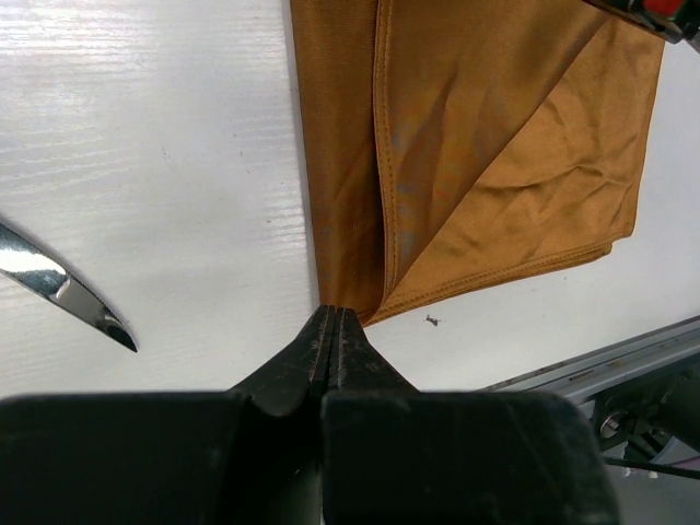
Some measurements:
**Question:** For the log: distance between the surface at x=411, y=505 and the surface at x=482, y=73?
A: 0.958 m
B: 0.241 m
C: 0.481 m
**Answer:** B: 0.241 m

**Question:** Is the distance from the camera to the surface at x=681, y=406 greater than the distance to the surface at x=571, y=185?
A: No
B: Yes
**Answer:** B: Yes

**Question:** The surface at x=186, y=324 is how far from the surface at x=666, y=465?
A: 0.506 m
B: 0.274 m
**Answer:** A: 0.506 m

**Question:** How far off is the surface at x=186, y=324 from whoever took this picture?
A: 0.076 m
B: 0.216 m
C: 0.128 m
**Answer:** B: 0.216 m

